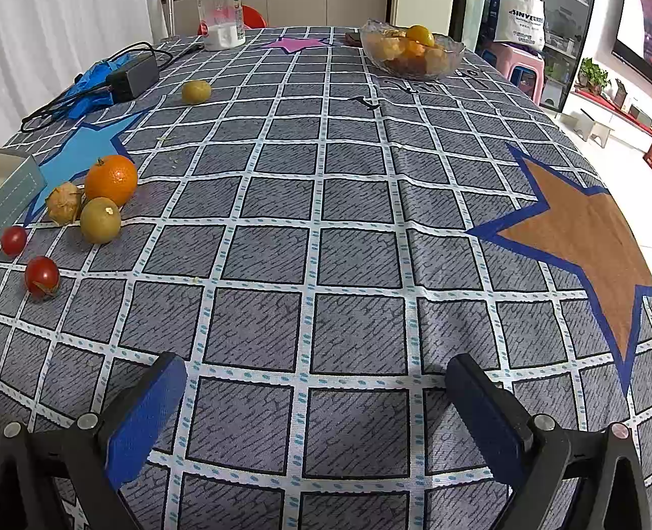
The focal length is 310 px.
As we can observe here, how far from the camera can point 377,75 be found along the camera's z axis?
0.949 feet

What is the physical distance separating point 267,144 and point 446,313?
0.511 ft

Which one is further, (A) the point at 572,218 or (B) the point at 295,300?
(A) the point at 572,218

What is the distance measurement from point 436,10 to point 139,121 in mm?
1420

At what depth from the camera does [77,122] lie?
25.6 centimetres

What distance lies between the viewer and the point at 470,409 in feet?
0.281

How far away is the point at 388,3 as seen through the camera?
3.447ft

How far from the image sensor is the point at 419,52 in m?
0.267

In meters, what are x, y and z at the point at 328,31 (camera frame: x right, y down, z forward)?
(0.009, -0.410, 0.435)

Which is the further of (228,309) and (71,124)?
(71,124)

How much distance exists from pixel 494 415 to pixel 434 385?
3.7cm

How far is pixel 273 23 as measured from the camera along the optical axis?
3.759 feet

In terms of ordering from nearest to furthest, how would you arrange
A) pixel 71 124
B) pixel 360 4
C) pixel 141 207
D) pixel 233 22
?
pixel 141 207 → pixel 71 124 → pixel 233 22 → pixel 360 4

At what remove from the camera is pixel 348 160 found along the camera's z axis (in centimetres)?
18.6

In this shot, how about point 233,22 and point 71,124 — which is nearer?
point 71,124

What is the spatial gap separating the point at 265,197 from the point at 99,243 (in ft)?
0.321

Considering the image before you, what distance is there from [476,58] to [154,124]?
479 mm

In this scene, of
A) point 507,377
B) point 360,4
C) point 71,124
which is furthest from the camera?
point 360,4

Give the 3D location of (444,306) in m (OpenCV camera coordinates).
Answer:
(0.052, 0.018, 0.128)

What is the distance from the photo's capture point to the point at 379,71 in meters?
0.299

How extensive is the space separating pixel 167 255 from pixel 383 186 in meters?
0.123

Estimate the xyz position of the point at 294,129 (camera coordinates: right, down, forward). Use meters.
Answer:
(-0.022, -0.098, 0.210)

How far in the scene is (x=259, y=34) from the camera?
431 mm
